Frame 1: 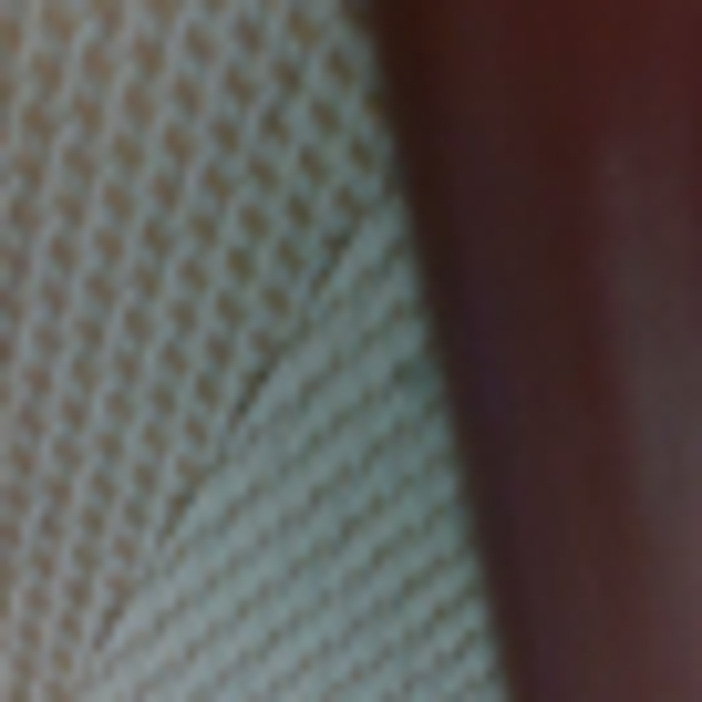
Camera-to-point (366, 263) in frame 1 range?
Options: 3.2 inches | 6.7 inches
3.2 inches
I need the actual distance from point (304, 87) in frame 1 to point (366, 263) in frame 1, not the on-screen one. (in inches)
0.4 inches
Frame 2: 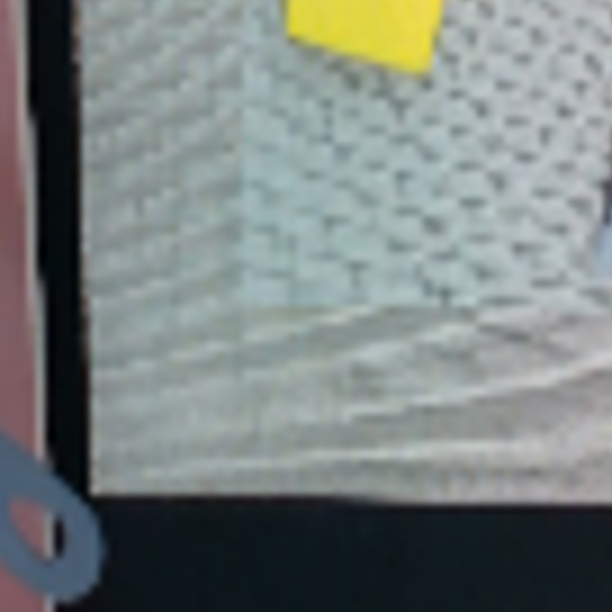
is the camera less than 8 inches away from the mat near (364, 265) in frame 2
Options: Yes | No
No
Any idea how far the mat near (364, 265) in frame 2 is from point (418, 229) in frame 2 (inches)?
0.6 inches
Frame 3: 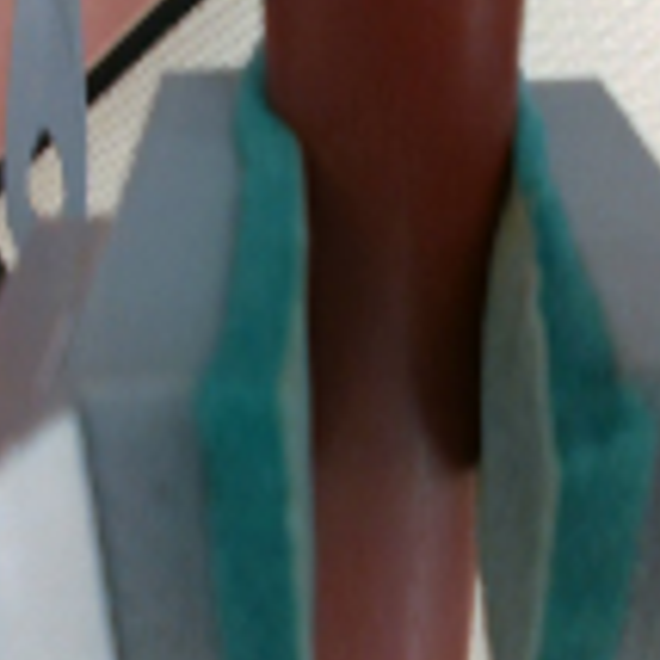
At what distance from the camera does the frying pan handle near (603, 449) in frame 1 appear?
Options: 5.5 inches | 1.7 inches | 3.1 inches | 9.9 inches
3.1 inches
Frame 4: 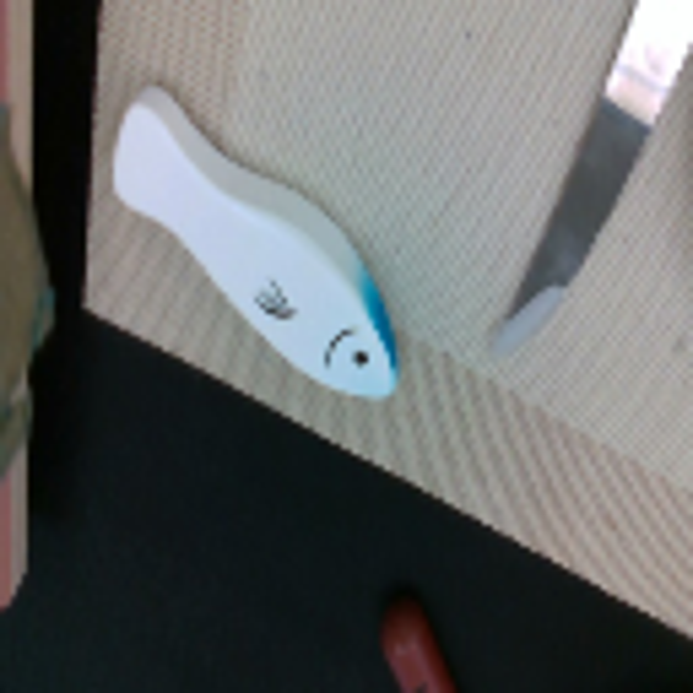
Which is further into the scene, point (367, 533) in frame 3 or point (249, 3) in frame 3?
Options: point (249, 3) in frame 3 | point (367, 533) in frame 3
point (249, 3) in frame 3
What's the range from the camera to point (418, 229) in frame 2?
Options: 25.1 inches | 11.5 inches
11.5 inches
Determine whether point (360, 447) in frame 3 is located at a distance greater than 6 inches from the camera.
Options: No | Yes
No
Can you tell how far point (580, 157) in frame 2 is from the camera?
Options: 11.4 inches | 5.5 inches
11.4 inches
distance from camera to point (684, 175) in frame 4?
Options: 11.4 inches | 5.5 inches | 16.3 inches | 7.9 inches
7.9 inches
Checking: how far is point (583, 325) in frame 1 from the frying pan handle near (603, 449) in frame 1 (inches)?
0.3 inches
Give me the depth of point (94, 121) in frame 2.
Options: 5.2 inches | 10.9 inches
10.9 inches
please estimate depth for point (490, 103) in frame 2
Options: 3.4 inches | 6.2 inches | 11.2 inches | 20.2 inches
11.2 inches
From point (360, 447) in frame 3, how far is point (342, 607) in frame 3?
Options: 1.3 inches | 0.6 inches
0.6 inches
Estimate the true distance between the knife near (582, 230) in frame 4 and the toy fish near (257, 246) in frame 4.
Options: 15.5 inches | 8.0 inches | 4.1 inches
4.1 inches
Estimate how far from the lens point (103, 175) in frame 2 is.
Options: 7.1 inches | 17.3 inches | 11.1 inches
11.1 inches
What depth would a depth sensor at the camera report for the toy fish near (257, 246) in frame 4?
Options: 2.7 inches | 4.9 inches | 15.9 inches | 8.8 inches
8.8 inches
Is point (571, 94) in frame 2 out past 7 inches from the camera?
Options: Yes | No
Yes
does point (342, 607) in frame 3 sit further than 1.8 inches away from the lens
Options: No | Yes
Yes
